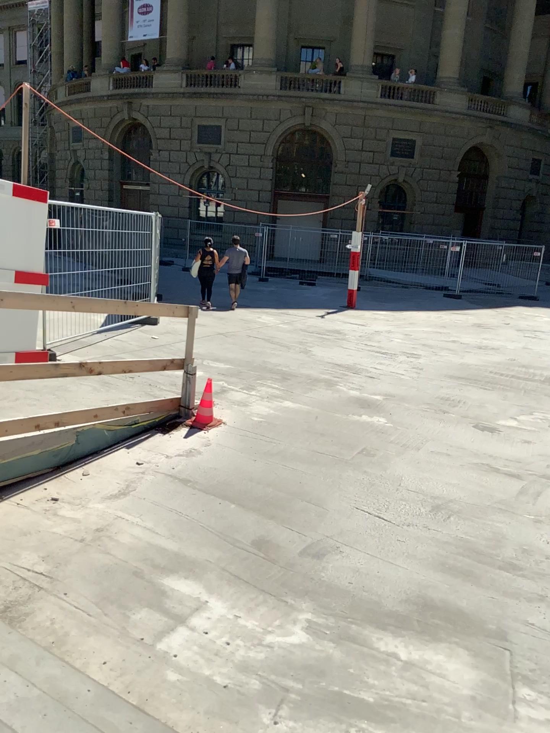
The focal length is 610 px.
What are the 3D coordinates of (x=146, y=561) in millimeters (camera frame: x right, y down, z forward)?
(-805, 1219, 3773)

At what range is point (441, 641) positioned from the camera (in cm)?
322

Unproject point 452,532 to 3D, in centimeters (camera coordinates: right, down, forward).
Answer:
(125, 119, 432)

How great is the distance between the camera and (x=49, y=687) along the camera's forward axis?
253 centimetres

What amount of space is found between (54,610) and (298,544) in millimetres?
1557

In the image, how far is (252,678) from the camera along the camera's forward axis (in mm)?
2871

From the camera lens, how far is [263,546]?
3996 millimetres

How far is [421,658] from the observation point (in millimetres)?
3094

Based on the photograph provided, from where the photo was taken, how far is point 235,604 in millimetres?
3428

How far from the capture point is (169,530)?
412 cm

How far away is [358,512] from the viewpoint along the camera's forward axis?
454 cm

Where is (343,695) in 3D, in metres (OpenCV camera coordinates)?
(0.31, 1.53, 2.81)

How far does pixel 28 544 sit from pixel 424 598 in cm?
247

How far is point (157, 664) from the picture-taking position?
9.61 ft

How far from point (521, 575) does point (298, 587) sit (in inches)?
56.3
